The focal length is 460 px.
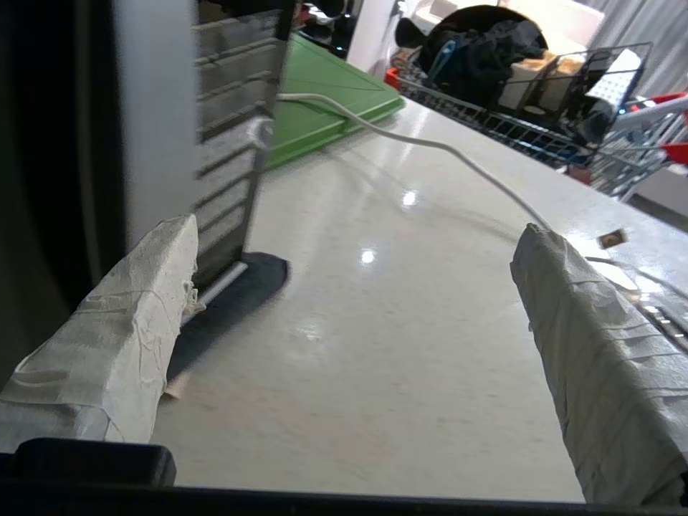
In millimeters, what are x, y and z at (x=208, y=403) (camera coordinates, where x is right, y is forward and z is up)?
(-85, 283, -91)

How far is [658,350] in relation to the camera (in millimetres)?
88

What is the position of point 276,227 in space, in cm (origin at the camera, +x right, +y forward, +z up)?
(-6.3, 42.5, 2.8)

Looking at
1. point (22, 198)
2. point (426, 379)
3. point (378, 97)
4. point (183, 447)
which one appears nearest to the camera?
point (22, 198)

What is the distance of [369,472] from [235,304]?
0.474 ft

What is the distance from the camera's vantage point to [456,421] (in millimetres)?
331

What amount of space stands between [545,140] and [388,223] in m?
0.826

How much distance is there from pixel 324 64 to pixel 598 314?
2.133ft

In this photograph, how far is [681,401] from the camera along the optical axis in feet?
0.256

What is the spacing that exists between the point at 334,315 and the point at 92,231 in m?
0.232

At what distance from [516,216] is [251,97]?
434 millimetres

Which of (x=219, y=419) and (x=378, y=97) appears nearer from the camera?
(x=219, y=419)

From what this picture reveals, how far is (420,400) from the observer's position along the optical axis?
335 mm

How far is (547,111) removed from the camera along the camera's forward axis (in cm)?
115.0

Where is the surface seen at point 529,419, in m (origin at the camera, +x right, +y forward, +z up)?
(0.139, 0.354, -0.121)

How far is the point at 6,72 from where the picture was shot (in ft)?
0.391

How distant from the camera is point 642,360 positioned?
0.281ft

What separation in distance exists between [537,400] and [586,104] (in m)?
0.933

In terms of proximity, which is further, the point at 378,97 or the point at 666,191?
the point at 666,191

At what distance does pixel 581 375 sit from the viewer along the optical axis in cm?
9.6

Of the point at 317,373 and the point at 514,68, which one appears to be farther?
the point at 514,68

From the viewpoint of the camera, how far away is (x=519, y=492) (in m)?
0.306

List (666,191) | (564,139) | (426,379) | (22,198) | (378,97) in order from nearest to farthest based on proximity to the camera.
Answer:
(22,198) → (426,379) → (378,97) → (564,139) → (666,191)
